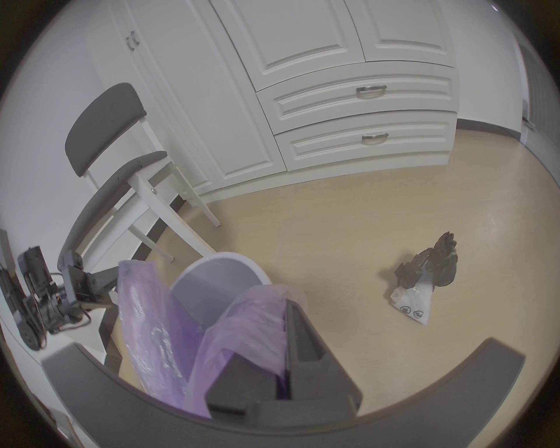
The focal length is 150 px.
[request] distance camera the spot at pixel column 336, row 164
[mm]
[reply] Looks like 634 millimetres.
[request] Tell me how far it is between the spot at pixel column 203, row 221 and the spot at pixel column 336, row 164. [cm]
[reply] approx 77.6 centimetres
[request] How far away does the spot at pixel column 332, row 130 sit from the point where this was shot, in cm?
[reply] 51.0 centimetres, roughly.
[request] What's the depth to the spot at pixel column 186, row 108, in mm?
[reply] Looks like 500 millimetres.
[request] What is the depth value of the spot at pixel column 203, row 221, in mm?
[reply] Depth: 839 millimetres.
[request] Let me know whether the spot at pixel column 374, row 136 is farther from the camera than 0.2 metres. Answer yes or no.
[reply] yes
